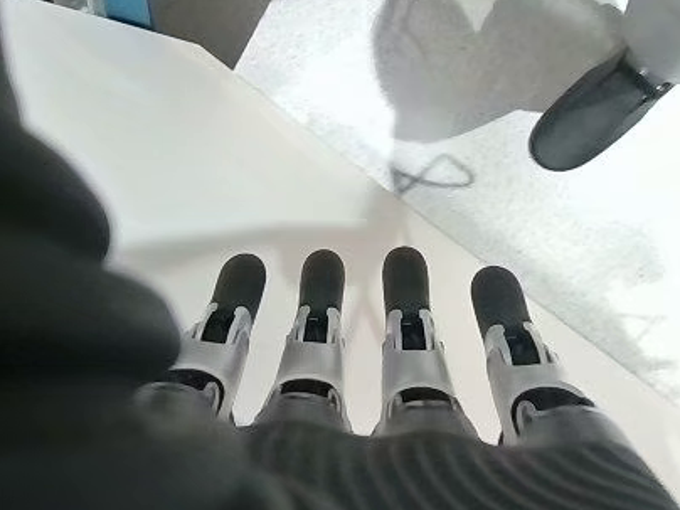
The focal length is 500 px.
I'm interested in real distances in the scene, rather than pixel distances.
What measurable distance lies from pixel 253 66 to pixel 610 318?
1.615ft

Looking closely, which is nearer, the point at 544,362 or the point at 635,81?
the point at 544,362

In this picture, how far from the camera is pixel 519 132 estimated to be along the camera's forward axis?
0.534 meters

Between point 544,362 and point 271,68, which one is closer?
point 544,362

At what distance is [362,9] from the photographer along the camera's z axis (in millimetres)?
560

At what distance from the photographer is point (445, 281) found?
1.240ft

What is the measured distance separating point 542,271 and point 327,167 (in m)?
0.274

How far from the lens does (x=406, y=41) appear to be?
55.2 centimetres

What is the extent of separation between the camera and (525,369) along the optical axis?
9.1cm

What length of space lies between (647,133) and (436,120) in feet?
0.659

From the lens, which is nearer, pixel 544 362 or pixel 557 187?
pixel 544 362

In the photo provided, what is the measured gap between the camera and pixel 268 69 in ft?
1.986

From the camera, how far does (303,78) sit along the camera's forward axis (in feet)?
1.948

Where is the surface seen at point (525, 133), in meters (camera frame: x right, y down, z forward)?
(0.192, -0.125, 0.533)

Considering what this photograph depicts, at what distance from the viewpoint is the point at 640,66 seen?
0.456m

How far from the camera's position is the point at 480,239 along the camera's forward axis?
56.6 cm

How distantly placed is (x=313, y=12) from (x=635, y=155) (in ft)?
1.211

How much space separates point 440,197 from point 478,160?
5.6cm

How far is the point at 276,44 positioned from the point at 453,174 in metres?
0.255

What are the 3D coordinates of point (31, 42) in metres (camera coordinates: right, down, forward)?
(-0.175, -0.120, 0.286)

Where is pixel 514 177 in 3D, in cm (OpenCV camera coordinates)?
(18.4, -8.2, 54.4)
